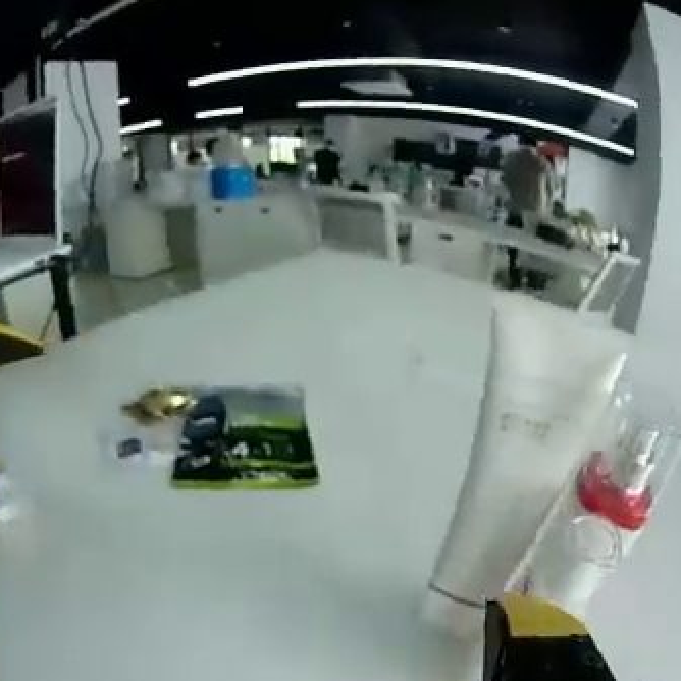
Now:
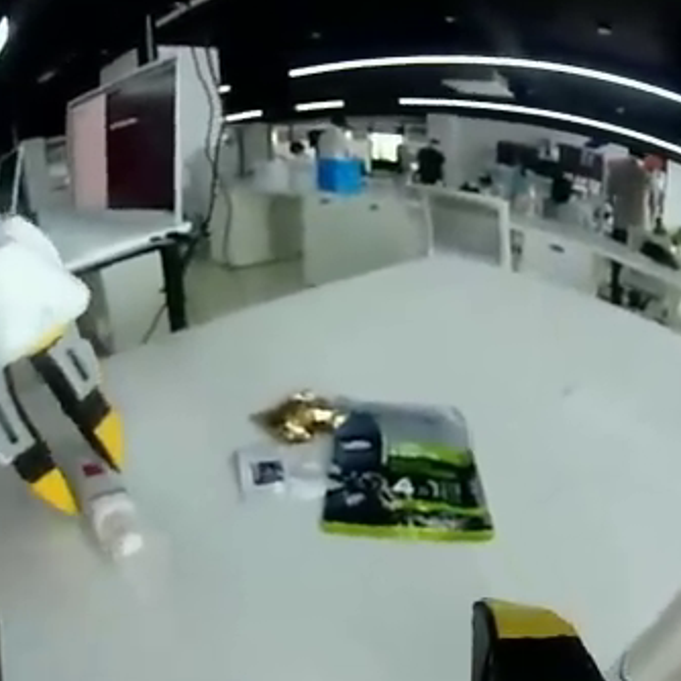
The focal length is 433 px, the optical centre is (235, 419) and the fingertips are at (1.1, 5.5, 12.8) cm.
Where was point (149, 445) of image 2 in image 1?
[31, 435]
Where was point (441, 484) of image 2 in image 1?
[274, 445]
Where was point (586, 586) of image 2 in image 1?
[400, 515]
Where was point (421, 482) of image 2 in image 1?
[256, 444]
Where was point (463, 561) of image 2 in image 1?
[293, 504]
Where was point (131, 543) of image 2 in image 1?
[8, 512]
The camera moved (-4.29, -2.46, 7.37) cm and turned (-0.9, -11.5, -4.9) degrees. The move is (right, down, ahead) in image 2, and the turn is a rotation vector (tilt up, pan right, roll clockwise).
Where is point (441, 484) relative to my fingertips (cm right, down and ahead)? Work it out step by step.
In image 1: (274, 445)
Lens distortion: too large to triangulate
Depth ≈ 28.5 cm
Right of the camera ≈ 14.9 cm
Down from the camera ≈ 4.7 cm
Offset = (right, down, depth) − fingertips = (14.9, 4.7, 28.5) − (1.1, 5.5, 12.8) = (13.8, -0.8, 15.7) cm
Between the fingers? no
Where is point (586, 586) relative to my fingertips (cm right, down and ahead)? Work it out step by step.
In image 1: (400, 515)
Lens distortion: too large to triangulate
Depth ≈ 19.2 cm
Right of the camera ≈ 22.3 cm
Down from the camera ≈ 10.6 cm
Offset = (right, down, depth) − fingertips = (22.3, 10.6, 19.2) − (1.1, 5.5, 12.8) = (21.2, 5.1, 6.4) cm
Between the fingers? no
